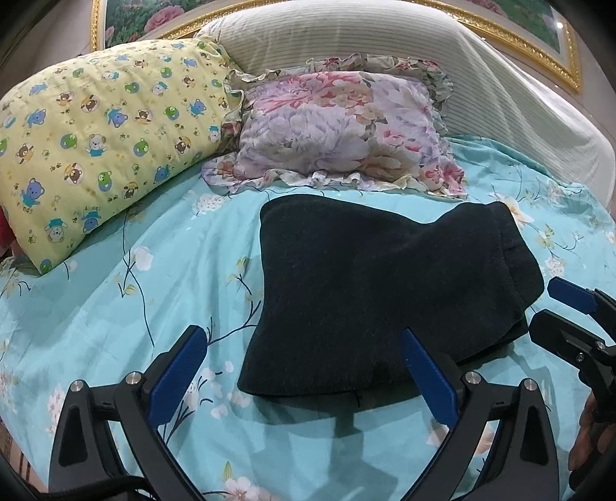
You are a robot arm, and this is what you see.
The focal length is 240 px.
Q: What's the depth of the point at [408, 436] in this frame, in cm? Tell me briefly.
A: From where the picture was taken, the point at [408, 436] is about 11.9 cm away.
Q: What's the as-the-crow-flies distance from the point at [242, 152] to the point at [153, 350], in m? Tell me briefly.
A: Measured in 3D, the distance from the point at [242, 152] to the point at [153, 350] is 0.345 m.
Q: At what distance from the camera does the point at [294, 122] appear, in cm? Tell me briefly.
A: Looking through the camera, the point at [294, 122] is about 34.9 cm away.
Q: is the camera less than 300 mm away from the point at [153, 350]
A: Yes.
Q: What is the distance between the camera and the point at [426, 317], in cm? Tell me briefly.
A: Looking through the camera, the point at [426, 317] is about 14.0 cm away.
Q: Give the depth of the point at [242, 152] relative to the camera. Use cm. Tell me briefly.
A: The range from the camera to the point at [242, 152] is 38.0 cm.
